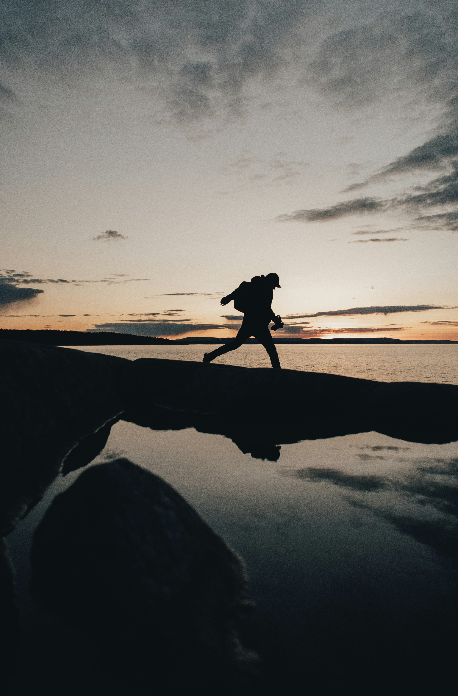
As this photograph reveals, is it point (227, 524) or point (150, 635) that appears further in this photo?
point (227, 524)

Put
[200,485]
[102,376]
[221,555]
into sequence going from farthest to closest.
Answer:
[102,376], [200,485], [221,555]

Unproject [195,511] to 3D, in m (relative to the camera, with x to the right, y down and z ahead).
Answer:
(-0.21, 1.02, 2.49)

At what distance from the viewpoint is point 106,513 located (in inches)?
87.5

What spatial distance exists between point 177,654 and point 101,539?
676mm

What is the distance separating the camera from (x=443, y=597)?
7.03 feet

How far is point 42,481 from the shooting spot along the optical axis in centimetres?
366

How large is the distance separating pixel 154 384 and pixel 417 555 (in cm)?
784

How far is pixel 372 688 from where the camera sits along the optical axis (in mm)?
1596

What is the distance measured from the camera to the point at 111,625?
1886 millimetres

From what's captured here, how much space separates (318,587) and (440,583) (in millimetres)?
702

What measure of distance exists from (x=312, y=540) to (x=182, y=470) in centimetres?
197

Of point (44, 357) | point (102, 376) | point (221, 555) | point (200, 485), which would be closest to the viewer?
point (221, 555)

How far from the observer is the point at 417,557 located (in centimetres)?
253

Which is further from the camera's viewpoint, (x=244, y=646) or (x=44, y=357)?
(x=44, y=357)

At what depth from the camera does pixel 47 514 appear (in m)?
2.42

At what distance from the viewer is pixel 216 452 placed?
512 cm

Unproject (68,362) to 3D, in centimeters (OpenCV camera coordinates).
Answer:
(-243, 22, 607)

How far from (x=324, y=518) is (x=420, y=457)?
8.33 ft

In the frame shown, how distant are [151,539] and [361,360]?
2459 inches

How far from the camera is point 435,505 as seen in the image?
3.40 meters

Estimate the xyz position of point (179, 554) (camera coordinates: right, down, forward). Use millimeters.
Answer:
(-263, 1106, 2166)

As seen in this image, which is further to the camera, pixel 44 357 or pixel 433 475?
pixel 44 357
